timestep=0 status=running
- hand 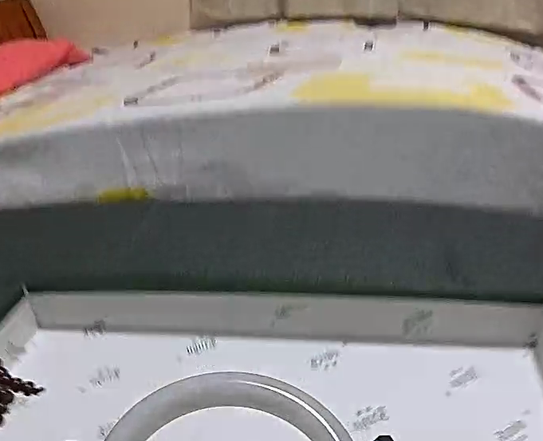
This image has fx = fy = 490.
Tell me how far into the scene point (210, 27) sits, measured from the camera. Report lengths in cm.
186.3
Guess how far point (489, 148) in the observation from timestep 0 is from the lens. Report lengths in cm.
45.3
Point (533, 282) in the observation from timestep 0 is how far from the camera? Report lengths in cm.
33.2
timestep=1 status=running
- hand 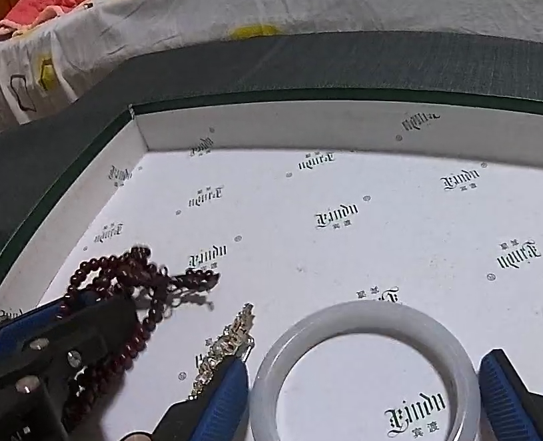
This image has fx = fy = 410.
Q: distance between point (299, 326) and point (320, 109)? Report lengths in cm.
11.0
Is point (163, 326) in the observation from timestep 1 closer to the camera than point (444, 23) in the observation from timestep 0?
yep
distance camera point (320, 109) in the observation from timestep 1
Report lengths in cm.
19.6
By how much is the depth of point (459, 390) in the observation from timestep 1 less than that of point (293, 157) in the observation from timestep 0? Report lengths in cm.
41.0
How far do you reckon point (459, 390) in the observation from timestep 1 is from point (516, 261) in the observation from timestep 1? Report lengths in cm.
5.9
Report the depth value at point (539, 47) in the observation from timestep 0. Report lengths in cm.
155.9
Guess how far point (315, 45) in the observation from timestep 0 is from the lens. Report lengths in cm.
107.9
